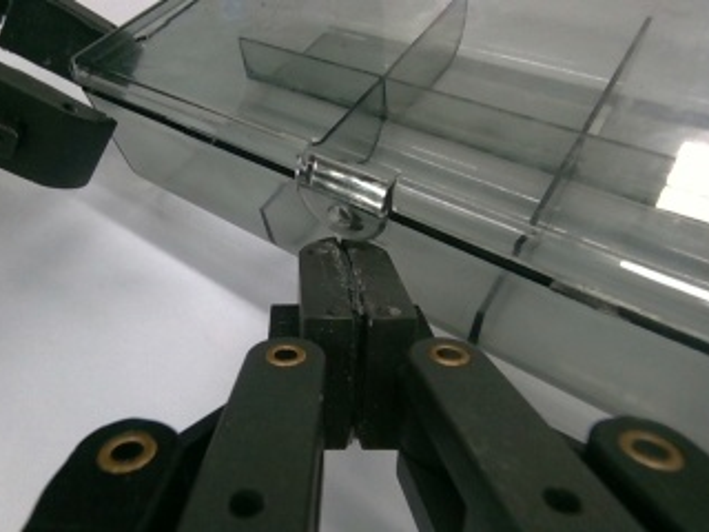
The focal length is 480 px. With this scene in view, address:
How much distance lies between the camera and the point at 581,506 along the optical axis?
0.047 m

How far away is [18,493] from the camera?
0.360 ft

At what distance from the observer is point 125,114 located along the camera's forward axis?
0.398 ft

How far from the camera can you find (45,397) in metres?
0.123

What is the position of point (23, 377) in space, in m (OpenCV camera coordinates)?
(-0.093, 0.032, 0.127)

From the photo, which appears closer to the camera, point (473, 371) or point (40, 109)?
point (473, 371)

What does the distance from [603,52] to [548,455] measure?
173mm

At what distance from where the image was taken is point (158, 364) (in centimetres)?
12.7

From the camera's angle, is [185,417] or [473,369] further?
[185,417]

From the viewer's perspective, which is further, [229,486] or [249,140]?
[249,140]

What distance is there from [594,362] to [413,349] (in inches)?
1.36

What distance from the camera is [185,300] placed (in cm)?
13.8

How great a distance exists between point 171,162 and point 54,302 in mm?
59

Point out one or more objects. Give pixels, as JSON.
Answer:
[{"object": "clear latch", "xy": [344, 191]}, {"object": "smoky box", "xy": [550, 134]}]

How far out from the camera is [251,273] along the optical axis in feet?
0.467

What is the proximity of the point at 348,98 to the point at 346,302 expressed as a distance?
10.5cm

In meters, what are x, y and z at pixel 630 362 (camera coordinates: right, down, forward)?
(0.043, 0.015, 0.079)

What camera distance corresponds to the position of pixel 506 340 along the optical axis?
92 millimetres
